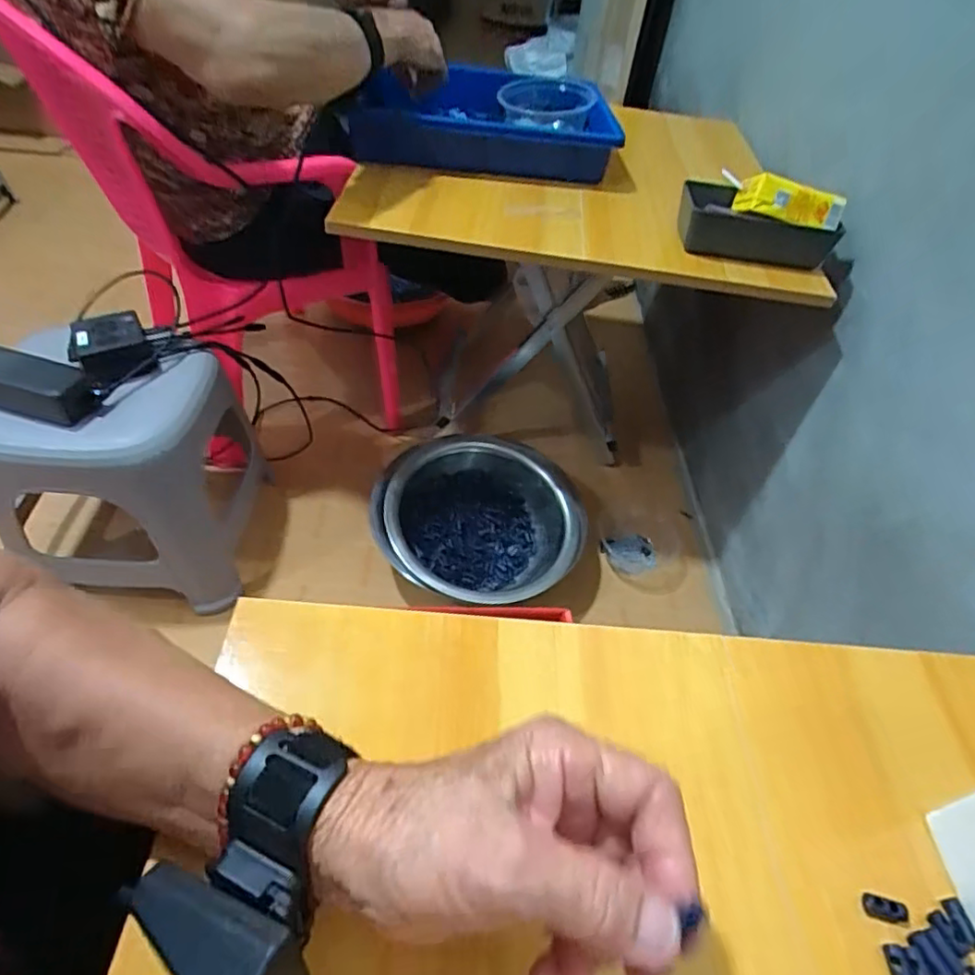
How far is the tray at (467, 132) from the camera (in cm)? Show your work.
Endpoints: (343, 108), (625, 136)
Actual size ≈ 39.5 cm
Apparent size = √((625 − 343)² + (136 − 108)²) = 283 px
Focal length ≈ 610 px
Distance from the camera = focal length × actual size ÷ apparent size = 610 × 39.5 ÷ 283 = 85.1 cm
